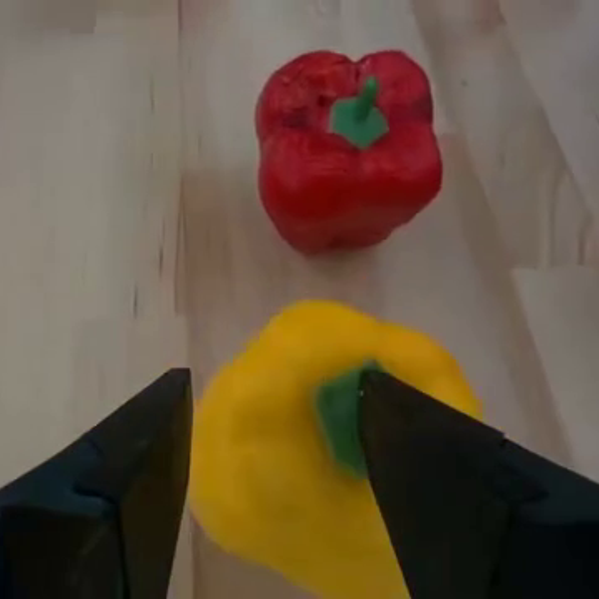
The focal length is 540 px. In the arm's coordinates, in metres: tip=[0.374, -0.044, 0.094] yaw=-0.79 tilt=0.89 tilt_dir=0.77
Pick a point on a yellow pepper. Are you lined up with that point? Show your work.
Yellow pepper: at (283, 504)
Going straight down, the gripper lands at: (278, 417)
Offset right in the image ~ 0.001 m
Offset up in the image ~ -0.016 m
Image right, in the arm's axes = (cos(yaw), sin(yaw)) = (cos(-0.79), sin(-0.79)) = (0.704, -0.710)
Image up, in the arm's axes = (-sin(yaw), cos(yaw)) = (0.710, 0.704)
Move = offset right * image right + offset up * image up = 0.001 * (0.704, -0.710) + (-0.016) * (0.710, 0.704) = (-0.011, -0.012) m
Goal = tip + move = (0.374, -0.044) + (-0.011, -0.012) = (0.363, -0.056) m
Distance to move = sqrt((-0.011)**2 + (-0.012)**2) = 0.016 m
Lined up (within 0.02 m)? 0.016 < 0.02, so yes
